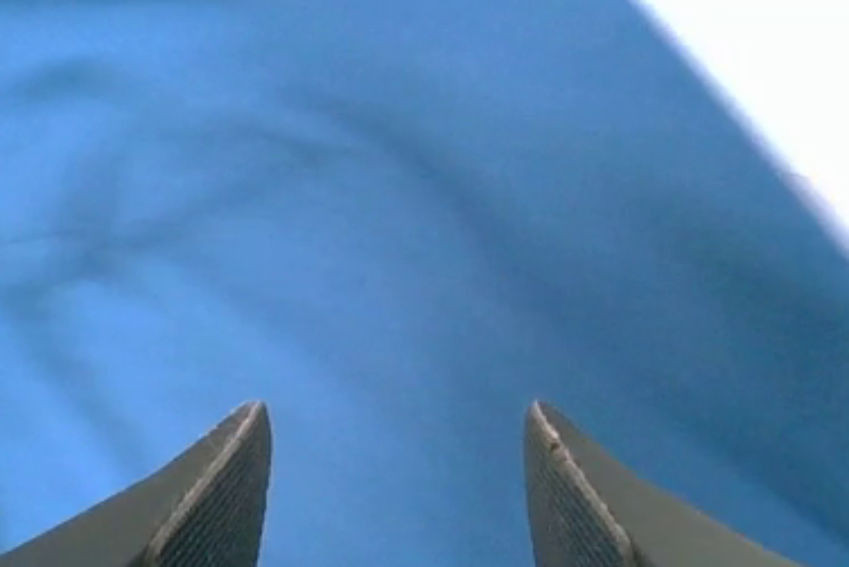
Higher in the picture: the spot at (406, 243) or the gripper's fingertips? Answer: The spot at (406, 243).
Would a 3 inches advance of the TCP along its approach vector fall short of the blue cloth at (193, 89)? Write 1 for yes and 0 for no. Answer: 1
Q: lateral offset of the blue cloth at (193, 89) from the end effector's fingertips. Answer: Left 2.5 inches.
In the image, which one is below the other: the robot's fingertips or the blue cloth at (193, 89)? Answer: The robot's fingertips.
